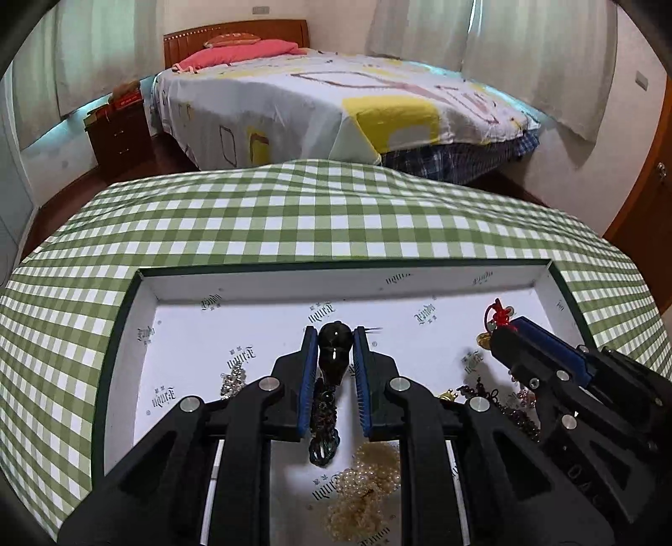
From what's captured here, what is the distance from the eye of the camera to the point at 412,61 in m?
1.24

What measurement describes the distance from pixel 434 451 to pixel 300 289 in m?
0.13

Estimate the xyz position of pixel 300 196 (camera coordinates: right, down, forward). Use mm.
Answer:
(-34, -72, 242)

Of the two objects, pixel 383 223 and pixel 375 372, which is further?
pixel 383 223

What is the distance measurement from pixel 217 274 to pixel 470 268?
169 mm

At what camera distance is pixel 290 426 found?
2.54 inches

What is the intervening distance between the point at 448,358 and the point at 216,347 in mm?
149

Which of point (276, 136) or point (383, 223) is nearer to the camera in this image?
point (383, 223)

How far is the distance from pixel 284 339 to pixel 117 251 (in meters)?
0.20

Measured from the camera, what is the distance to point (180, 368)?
13.3 centimetres

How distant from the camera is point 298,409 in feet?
0.23

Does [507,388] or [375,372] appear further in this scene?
[507,388]

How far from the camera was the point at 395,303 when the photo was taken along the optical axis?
6.89 inches

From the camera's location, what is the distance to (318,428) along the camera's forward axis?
0.343 ft

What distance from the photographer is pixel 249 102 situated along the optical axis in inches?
16.43

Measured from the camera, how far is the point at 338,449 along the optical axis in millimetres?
114

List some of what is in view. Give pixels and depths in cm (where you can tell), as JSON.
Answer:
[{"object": "glossy black pendant", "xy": [334, 351], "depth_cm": 11.7}, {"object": "wooden nightstand", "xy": [120, 135]}, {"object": "bed", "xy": [336, 109], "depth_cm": 29.3}, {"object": "white-lined box", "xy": [269, 288], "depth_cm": 16.0}]

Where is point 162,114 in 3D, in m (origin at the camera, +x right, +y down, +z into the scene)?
(-1.084, -0.987, 1.124)
